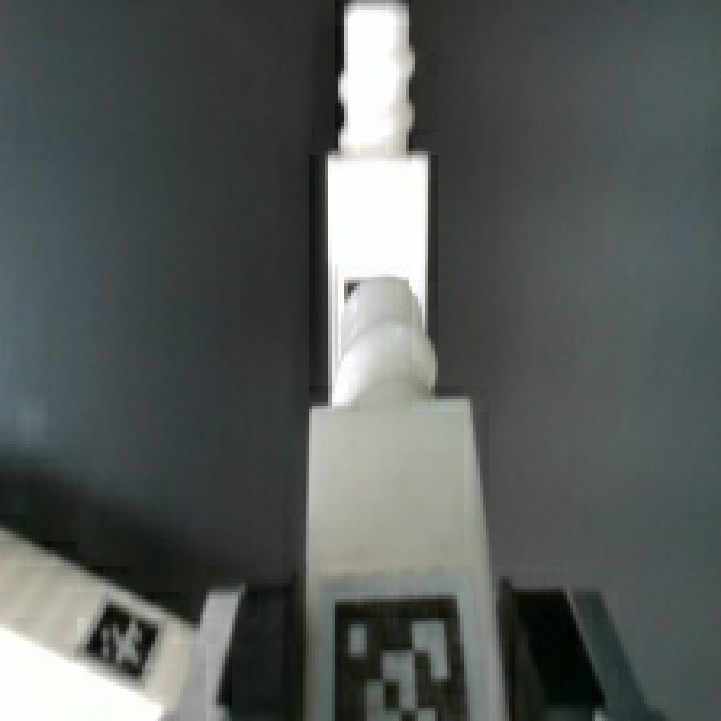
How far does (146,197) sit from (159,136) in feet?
0.043

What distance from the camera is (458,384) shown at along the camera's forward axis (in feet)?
0.633

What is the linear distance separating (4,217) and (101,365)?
0.142 ft

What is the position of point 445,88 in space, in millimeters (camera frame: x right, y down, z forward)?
(28, -53, 179)

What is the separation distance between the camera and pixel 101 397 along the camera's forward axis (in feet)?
0.622

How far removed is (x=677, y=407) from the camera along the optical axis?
197mm

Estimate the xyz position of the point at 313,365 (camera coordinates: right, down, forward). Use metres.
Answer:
(-0.019, 0.002, 0.190)

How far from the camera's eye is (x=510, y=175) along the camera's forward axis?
0.184 meters

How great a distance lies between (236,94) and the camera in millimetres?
178

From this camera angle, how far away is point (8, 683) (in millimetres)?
191

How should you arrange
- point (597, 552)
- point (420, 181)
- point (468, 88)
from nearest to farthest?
point (420, 181) < point (468, 88) < point (597, 552)

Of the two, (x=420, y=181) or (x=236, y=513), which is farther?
(x=236, y=513)

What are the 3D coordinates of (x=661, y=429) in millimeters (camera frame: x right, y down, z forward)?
(115, 16, 198)

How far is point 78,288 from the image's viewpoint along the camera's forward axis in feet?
0.605

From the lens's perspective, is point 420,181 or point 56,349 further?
point 56,349

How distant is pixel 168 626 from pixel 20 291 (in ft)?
0.287

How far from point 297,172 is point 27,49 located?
3.72 inches

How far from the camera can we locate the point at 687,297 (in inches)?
7.54

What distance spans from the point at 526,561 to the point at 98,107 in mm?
185

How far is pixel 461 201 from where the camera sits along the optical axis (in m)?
0.184

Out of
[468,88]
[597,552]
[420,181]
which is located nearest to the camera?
[420,181]

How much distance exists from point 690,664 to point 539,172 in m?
0.135

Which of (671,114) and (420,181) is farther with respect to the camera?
(671,114)
